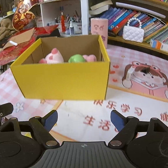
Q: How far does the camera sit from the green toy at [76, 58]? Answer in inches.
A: 12.8 inches, roughly.
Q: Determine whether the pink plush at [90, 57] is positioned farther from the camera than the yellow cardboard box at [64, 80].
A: yep
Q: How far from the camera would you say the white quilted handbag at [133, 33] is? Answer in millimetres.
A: About 519 millimetres from the camera.
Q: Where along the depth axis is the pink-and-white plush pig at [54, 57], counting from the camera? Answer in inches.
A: Roughly 13.2 inches from the viewpoint.
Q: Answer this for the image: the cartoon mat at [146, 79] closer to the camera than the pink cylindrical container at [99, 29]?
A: yep
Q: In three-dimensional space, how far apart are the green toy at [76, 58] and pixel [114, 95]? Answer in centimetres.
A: 15.7 centimetres
